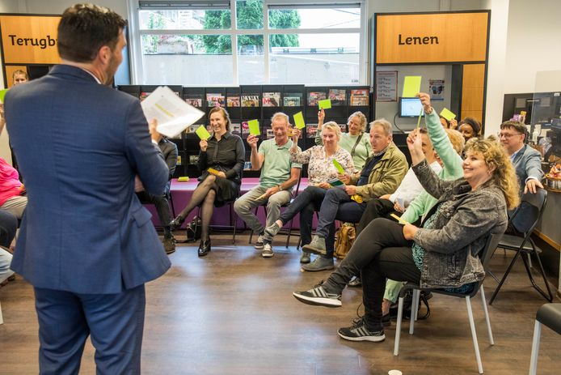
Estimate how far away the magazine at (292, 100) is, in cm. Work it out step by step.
Opposite edges: (283, 100), (301, 100)
Real size: about 25.9 cm
Size in the image = 301 - 283 = 18 px
Focal length: about 460 px
Depth = focal length * real size / size in the image = 460 * 25.9 / 18 = 661.9 cm
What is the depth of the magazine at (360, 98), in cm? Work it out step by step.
Opposite edges: (349, 97), (369, 97)
Real size: about 27.4 cm
Size in the image = 369 - 349 = 20 px
Depth = focal length * real size / size in the image = 460 * 27.4 / 20 = 630.2 cm
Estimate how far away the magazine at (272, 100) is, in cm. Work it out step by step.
Opposite edges: (261, 100), (281, 100)
Real size: about 27.2 cm
Size in the image = 281 - 261 = 20 px
Depth = focal length * real size / size in the image = 460 * 27.2 / 20 = 625.6 cm
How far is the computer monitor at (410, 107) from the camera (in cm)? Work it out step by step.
Opposite edges: (398, 107), (422, 107)
Real size: about 35.5 cm
Size in the image = 422 - 398 = 24 px
Depth = focal length * real size / size in the image = 460 * 35.5 / 24 = 680.4 cm
